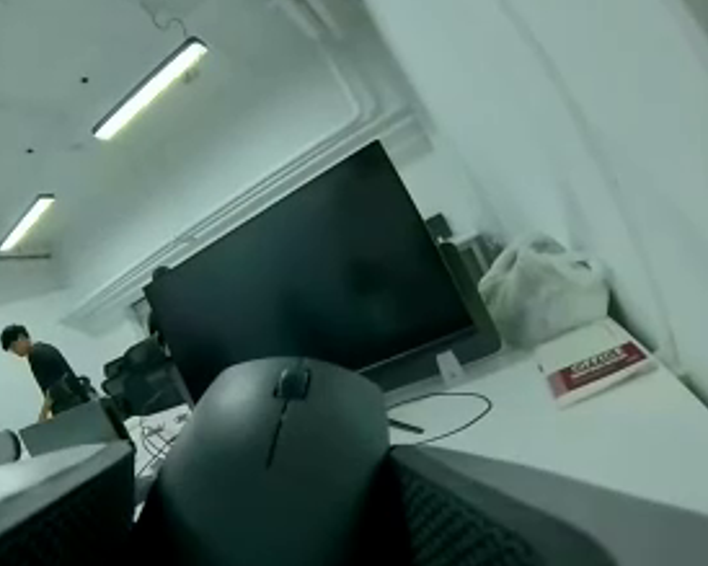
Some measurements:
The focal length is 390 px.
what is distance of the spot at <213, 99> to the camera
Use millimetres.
3351mm
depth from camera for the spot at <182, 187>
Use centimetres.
362.1cm
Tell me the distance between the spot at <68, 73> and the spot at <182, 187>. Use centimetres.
156.5cm
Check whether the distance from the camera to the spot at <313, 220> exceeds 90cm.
nope
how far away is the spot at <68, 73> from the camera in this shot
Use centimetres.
231.8cm
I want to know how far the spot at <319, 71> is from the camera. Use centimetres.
311.9cm
